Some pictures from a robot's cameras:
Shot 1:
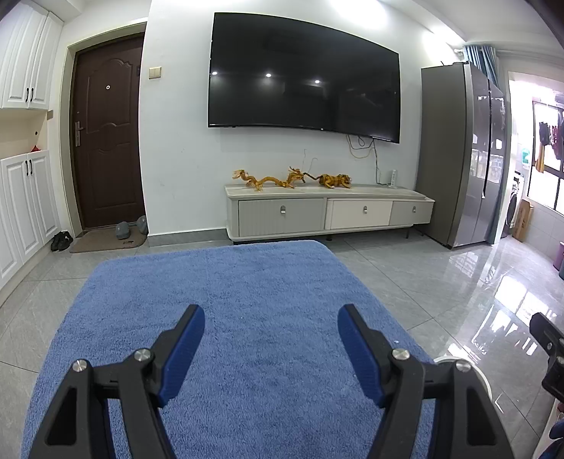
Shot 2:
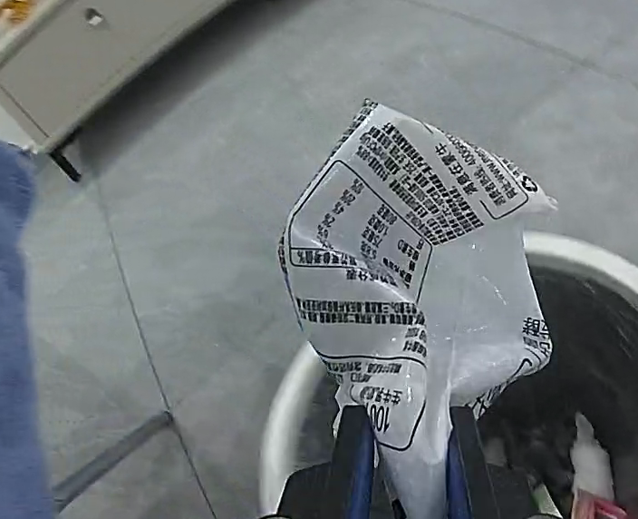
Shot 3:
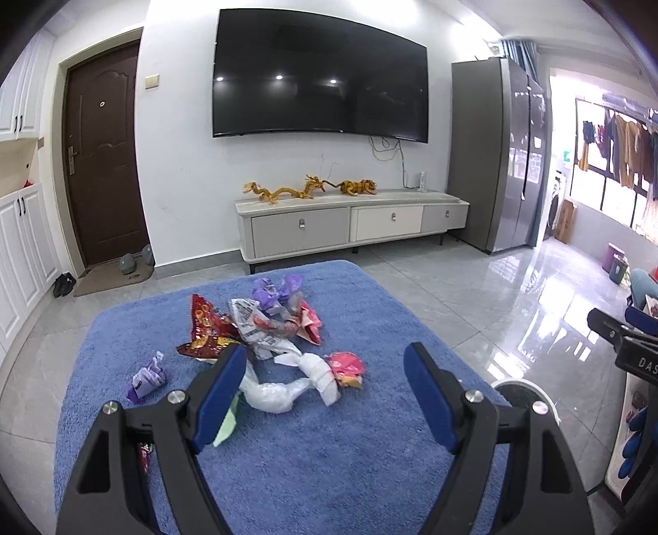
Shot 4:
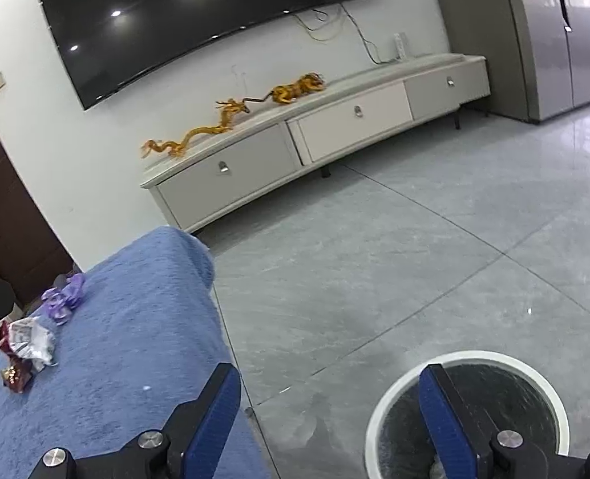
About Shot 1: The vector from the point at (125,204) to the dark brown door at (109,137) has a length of 0.69 meters.
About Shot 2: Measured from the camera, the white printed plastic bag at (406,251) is 0.12 meters away.
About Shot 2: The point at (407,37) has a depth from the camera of 1.03 meters.
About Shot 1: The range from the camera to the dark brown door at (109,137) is 1.63 meters.
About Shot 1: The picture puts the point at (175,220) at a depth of 1.57 meters.
